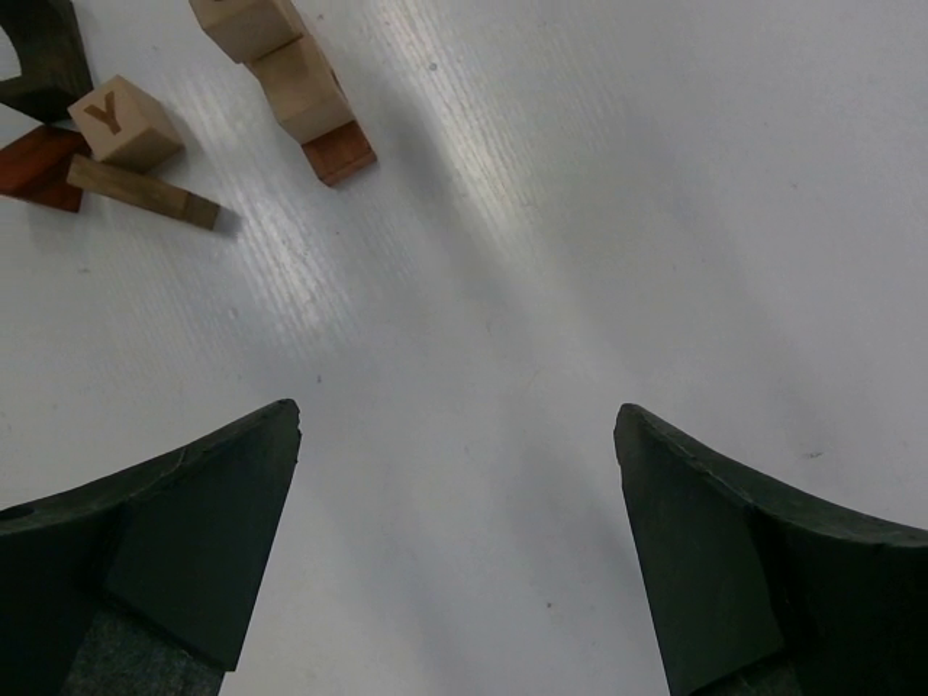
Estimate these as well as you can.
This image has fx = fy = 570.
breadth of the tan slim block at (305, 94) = 3 centimeters.
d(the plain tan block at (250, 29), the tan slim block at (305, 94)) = 3 centimeters.
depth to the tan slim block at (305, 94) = 24 centimeters.
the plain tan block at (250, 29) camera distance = 23 centimeters.
